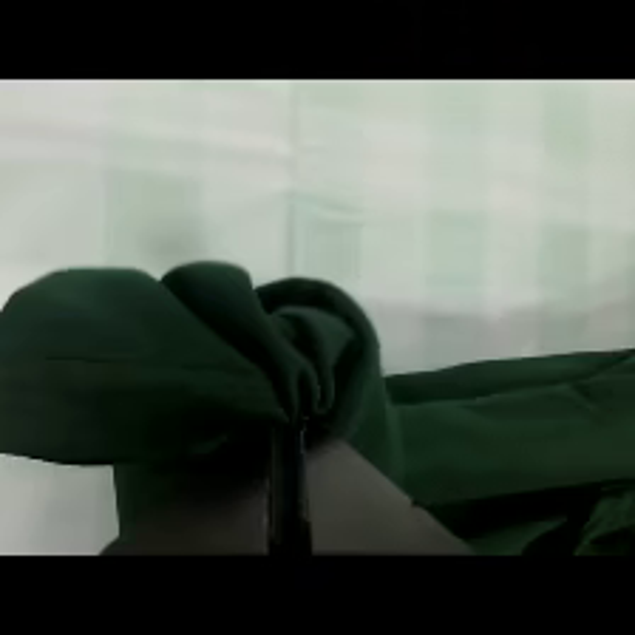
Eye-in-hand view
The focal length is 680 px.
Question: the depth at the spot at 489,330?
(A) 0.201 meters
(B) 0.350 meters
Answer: B

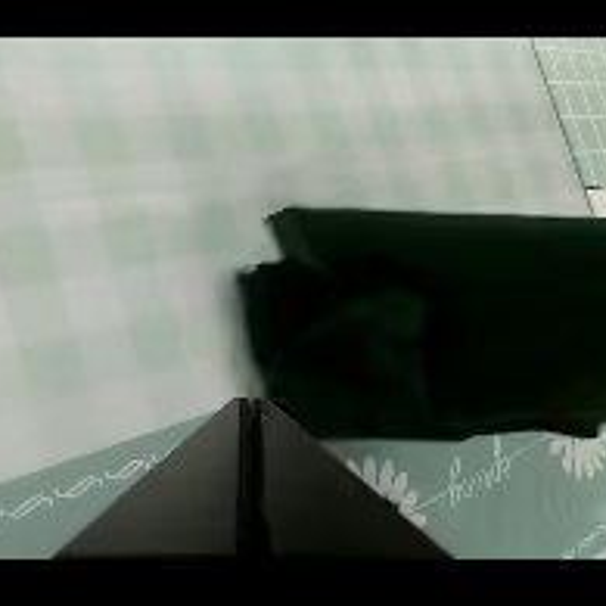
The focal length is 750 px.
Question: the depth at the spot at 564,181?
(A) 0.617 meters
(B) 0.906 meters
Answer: B

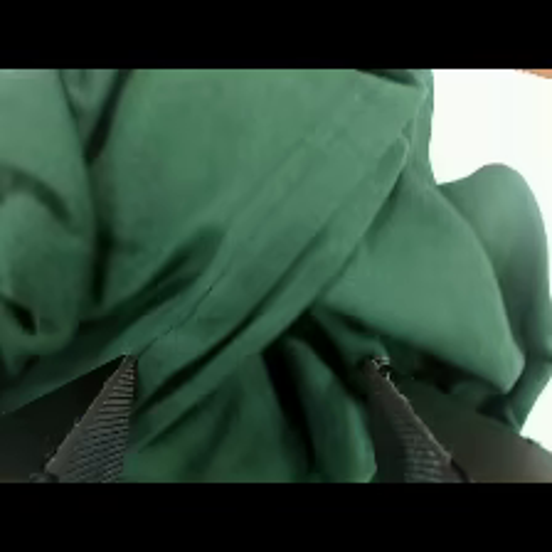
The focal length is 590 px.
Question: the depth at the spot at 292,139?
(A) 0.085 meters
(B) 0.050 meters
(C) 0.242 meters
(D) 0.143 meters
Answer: D

